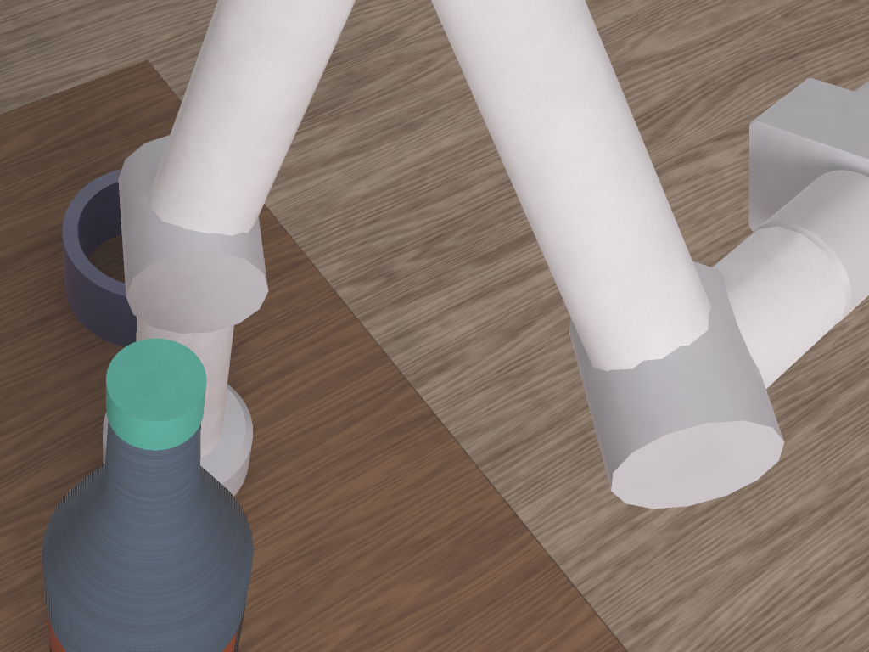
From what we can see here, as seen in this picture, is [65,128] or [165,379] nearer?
[165,379]

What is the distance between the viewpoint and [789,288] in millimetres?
494

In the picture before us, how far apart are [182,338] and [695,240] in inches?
57.88

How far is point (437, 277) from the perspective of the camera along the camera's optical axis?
1.91 m

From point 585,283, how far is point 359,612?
0.33 metres

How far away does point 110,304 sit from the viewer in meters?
0.77

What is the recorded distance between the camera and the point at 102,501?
49.0 centimetres

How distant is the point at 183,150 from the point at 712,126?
1700 millimetres

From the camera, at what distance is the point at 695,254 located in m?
2.01

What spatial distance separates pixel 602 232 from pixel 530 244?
1519 mm

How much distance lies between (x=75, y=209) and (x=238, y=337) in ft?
0.37

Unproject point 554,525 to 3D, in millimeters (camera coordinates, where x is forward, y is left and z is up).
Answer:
(1725, -142, -236)

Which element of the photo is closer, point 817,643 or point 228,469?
point 228,469

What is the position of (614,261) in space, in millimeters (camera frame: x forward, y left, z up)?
(456, -56, 20)

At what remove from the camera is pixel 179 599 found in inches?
19.93

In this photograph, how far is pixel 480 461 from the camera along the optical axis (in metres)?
1.76

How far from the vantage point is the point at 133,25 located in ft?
6.79

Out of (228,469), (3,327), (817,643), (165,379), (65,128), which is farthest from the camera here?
(817,643)

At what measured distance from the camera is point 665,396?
0.46 meters

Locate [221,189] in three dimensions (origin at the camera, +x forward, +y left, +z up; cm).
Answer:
(56.0, 8.2, 5.2)

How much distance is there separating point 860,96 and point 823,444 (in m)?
1.36

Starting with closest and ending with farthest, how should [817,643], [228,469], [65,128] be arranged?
[228,469] < [65,128] < [817,643]
